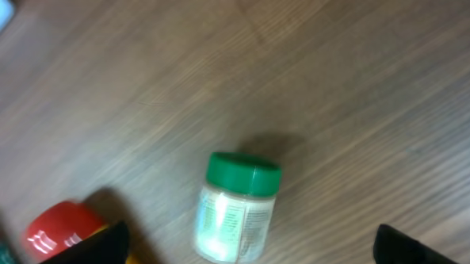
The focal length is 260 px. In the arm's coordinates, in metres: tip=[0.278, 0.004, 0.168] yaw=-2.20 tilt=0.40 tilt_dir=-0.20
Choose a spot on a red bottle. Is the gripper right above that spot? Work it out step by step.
Red bottle: pixel (67, 223)
Where the gripper would land: (277, 174)
Offset right in the picture ≈ -0.210 m
Offset up in the picture ≈ -0.059 m
Picture right, in the arm's axes = (cos(yaw), sin(yaw)) = (cos(-2.20), sin(-2.20)) = (-0.589, -0.808)
Picture up, in the arm's axes = (-sin(yaw), cos(yaw)) = (0.808, -0.589)
Move = offset right × picture right + offset up × picture up = -0.210 × (-0.589, -0.808) + (-0.059) × (0.808, -0.589) = (0.076, 0.204) m
Target = tip + move = (0.278, 0.004) + (0.076, 0.204) = (0.354, 0.208) m
Distance to move = √(0.076² + 0.204²) = 0.218 m
Lined up (within 0.02 m)? 0.218 ≥ 0.02, so no
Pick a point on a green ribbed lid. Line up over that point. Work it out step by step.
Green ribbed lid: pixel (242, 173)
Where the gripper would land: (277, 174)
Offset right in the picture ≈ -0.026 m
Offset up in the picture ≈ 0.003 m
Picture right, in the arm's axes = (cos(yaw), sin(yaw)) = (cos(-2.20), sin(-2.20)) = (-0.589, -0.808)
Picture up, in the arm's axes = (-sin(yaw), cos(yaw)) = (0.808, -0.589)
Move = offset right × picture right + offset up × picture up = -0.026 × (-0.589, -0.808) + 0.003 × (0.808, -0.589) = (0.018, 0.019) m
Target = tip + move = (0.278, 0.004) + (0.018, 0.019) = (0.296, 0.023) m
Distance to move = √(0.018² + 0.019²) = 0.026 m
Already lined up (within 0.02 m)? 0.026 ≥ 0.02, so no
